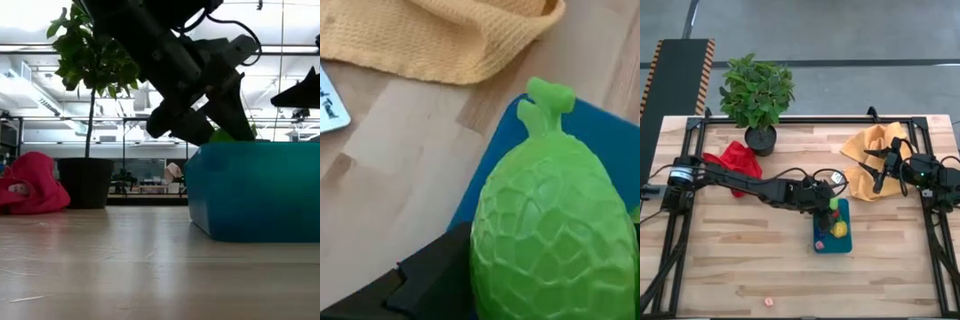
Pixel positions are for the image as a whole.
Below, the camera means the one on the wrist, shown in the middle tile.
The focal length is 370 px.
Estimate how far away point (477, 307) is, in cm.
9.3
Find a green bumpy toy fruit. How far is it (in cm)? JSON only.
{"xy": [555, 263], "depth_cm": 8.0}
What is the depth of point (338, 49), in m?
0.22
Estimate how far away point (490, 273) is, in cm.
8.6
